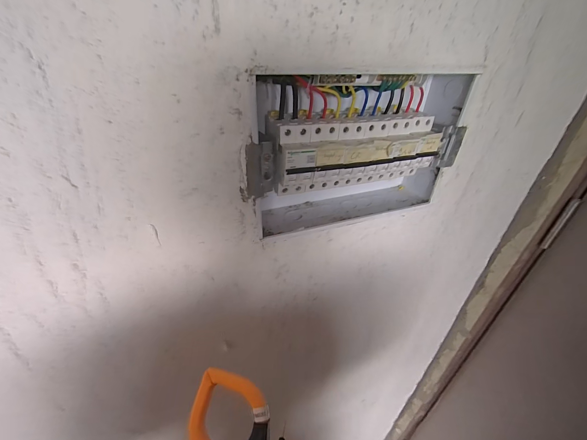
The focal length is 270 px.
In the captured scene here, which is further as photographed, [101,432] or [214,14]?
[101,432]

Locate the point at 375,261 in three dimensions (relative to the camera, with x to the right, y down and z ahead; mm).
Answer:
(138, 69, 453)

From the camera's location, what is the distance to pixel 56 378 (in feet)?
1.044

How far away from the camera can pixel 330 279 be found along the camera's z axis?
16.87 inches

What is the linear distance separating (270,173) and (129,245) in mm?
162

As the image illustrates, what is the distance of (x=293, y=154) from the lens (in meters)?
0.286

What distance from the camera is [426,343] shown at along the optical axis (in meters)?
0.763

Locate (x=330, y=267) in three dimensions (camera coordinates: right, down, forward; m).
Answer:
(0.056, 0.072, 0.410)

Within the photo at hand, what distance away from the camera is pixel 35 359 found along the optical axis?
295mm

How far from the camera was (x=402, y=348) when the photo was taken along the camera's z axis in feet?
2.350

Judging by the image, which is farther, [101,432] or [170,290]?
[101,432]

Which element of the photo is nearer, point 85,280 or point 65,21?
point 65,21

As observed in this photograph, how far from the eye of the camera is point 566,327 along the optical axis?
52.8cm

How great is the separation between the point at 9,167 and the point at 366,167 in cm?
33.1

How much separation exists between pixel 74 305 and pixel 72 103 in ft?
0.663

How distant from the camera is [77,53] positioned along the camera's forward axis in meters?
0.183

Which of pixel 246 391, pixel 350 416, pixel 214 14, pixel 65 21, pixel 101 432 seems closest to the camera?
pixel 65 21

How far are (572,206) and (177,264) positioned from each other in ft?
2.180

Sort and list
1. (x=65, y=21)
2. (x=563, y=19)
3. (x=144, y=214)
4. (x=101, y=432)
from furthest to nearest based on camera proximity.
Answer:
(x=101, y=432) → (x=563, y=19) → (x=144, y=214) → (x=65, y=21)

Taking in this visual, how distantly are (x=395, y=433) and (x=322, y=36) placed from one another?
137.8 cm

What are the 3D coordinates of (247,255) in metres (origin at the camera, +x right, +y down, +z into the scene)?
(-0.058, 0.045, 0.337)

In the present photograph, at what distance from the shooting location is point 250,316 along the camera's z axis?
15.96 inches

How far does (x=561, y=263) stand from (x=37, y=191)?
0.824 metres
